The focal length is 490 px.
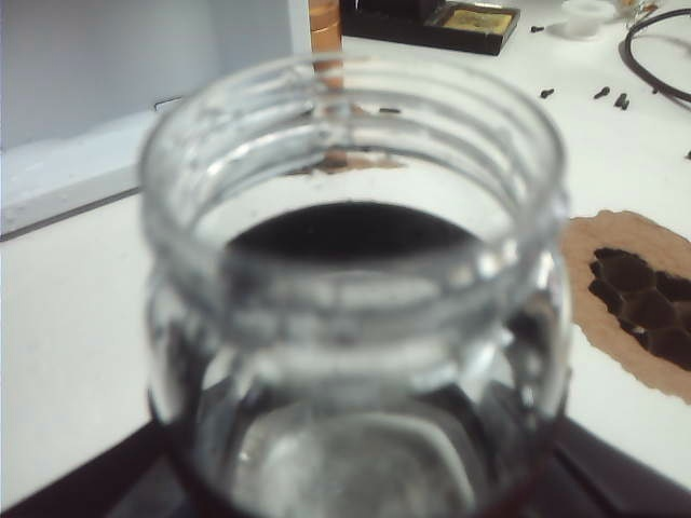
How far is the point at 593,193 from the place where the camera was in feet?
0.89

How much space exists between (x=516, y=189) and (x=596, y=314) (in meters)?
0.10

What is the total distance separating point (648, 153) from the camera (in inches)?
11.66

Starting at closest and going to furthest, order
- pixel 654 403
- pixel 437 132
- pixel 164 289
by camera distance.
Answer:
pixel 654 403 → pixel 164 289 → pixel 437 132

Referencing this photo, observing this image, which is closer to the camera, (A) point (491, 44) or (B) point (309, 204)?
(B) point (309, 204)

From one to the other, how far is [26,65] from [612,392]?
28.3 cm

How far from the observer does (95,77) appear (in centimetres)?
24.5

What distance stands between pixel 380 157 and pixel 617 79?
20.3 cm

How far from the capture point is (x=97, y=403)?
0.20 metres

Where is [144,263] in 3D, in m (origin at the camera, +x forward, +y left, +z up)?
(0.249, 0.107, -0.002)

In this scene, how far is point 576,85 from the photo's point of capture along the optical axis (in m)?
0.36

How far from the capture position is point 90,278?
244 millimetres

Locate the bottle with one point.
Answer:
(356,282)

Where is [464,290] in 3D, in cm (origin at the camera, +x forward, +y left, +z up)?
(22.9, -5.2, -1.4)

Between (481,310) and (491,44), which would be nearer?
(481,310)

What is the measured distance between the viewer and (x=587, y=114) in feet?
1.08

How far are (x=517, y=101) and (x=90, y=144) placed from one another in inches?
10.74

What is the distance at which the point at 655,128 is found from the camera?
315mm
